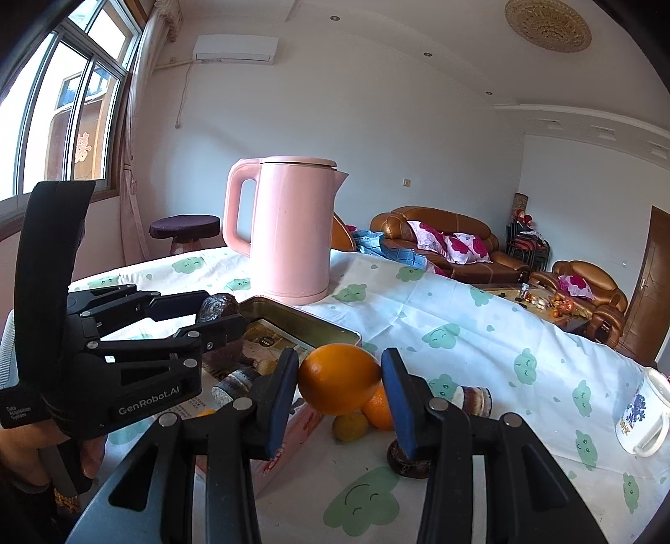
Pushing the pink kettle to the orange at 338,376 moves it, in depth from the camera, closer
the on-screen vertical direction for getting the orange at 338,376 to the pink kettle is up
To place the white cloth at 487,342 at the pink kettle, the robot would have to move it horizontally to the left in the image.
